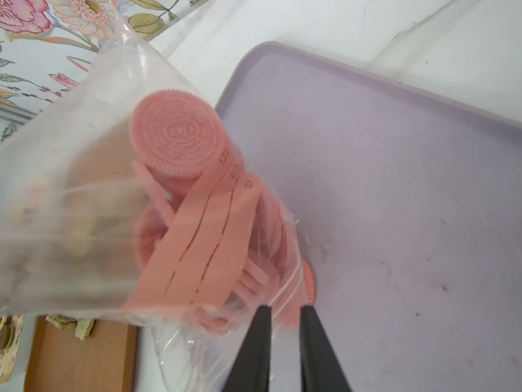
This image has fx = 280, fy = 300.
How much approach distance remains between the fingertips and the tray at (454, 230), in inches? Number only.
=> 1.9
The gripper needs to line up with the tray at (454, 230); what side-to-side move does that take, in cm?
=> right by 8.3
